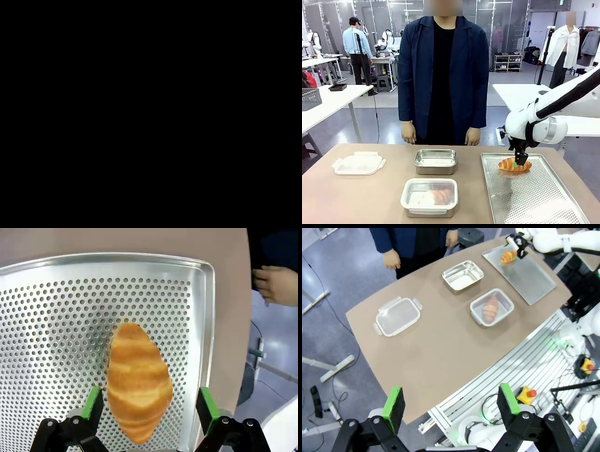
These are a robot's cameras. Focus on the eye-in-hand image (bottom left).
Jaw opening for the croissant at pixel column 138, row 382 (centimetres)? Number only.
6.5
